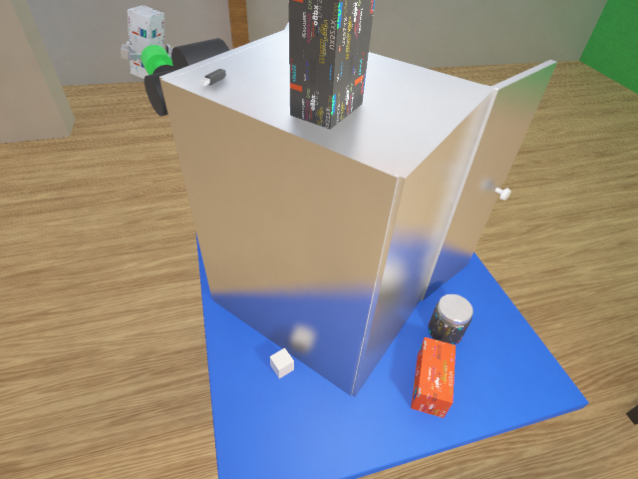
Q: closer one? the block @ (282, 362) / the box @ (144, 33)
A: the block
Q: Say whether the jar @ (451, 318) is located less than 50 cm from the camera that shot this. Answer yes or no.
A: no
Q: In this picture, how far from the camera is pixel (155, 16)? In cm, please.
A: 116.1 cm
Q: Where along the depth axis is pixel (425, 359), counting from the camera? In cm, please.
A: 81.3 cm
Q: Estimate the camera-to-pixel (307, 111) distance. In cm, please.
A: 51.8 cm
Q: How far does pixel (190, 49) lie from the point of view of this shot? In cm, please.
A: 92.4 cm
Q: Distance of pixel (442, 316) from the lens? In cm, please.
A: 87.2 cm
